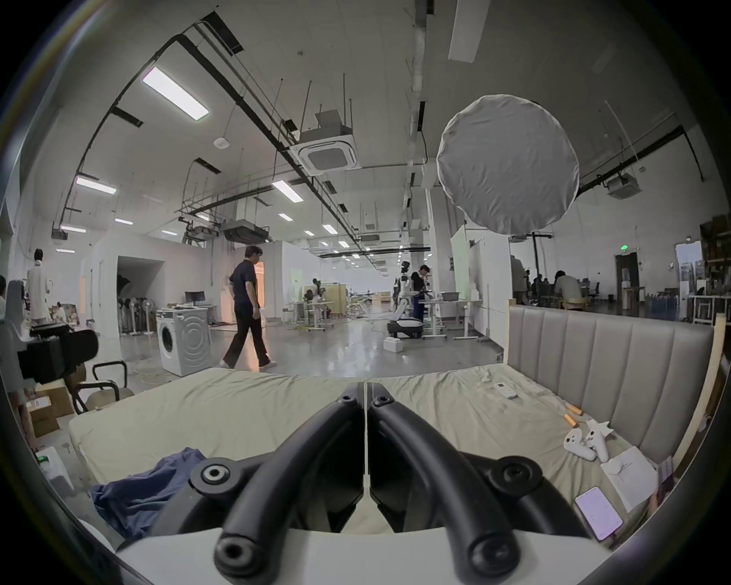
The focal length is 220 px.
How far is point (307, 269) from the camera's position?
808.5 centimetres

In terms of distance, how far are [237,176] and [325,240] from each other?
406.8cm

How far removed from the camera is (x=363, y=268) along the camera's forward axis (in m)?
7.923

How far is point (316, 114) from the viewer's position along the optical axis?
12.765 ft

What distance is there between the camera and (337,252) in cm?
809.6

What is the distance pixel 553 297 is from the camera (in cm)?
292.0

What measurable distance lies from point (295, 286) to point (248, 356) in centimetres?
478.6

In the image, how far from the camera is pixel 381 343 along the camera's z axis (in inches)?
155.31

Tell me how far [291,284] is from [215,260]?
3.089 meters

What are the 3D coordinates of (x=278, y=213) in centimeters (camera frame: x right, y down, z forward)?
(-351.9, -317.6, 785.4)

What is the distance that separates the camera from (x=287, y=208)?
302.79 inches

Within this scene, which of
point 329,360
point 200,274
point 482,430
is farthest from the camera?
point 200,274

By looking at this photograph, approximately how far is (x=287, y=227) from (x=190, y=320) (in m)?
6.703

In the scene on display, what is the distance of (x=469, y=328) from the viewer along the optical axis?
428.0 centimetres

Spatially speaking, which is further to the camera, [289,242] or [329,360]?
[289,242]

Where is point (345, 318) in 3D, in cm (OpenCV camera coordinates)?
(-70.6, 90.2, 744.6)

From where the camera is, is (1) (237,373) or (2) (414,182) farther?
(2) (414,182)

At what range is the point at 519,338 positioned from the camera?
927 millimetres

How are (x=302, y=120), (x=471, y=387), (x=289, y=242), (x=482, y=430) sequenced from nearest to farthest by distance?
(x=482, y=430) < (x=471, y=387) < (x=302, y=120) < (x=289, y=242)

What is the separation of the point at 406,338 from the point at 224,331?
5110 millimetres

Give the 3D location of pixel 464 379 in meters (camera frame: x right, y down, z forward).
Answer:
(0.502, 0.441, 0.968)

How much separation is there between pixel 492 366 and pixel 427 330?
3454 millimetres

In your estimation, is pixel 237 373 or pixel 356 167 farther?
pixel 356 167
